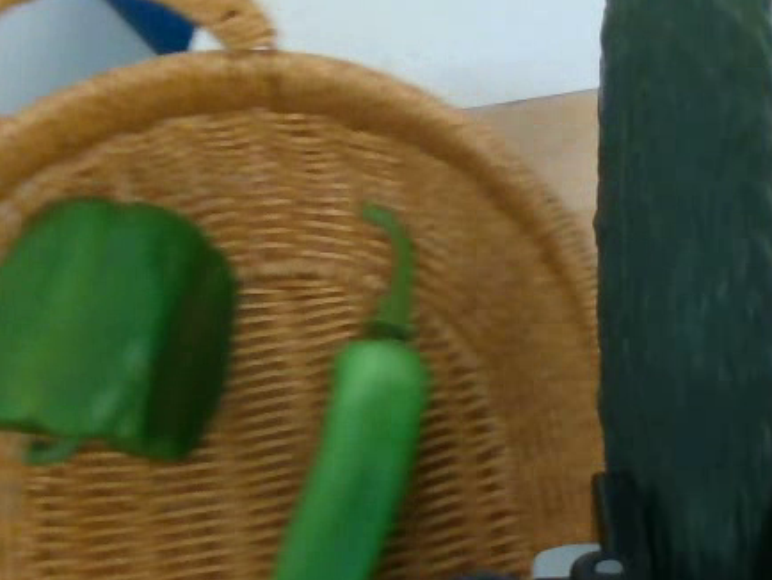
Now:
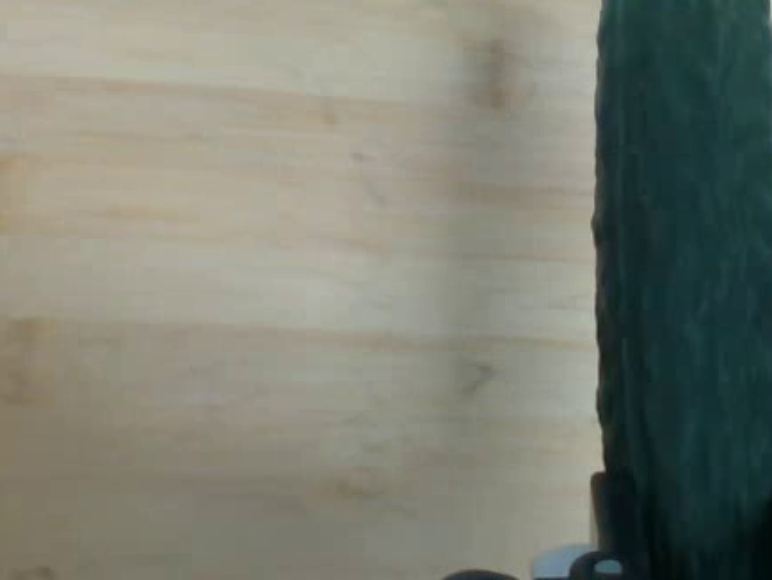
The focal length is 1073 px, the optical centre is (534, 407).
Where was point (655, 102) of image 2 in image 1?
moved
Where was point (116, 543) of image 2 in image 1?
out of view
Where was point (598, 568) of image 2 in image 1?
on the gripper
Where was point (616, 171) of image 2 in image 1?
moved
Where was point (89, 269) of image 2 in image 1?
out of view
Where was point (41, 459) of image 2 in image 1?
out of view
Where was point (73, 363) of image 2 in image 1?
out of view
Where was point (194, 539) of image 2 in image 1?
out of view
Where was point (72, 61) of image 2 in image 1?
hidden
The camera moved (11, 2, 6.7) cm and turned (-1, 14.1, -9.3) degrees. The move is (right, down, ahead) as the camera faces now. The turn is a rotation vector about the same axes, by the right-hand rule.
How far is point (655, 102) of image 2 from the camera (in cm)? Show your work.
In image 1: it moved, so can't triangulate
Depth ≈ 19.1 cm
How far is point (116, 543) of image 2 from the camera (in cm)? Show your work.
In image 1: out of view, so can't triangulate
Depth ≈ 27.4 cm
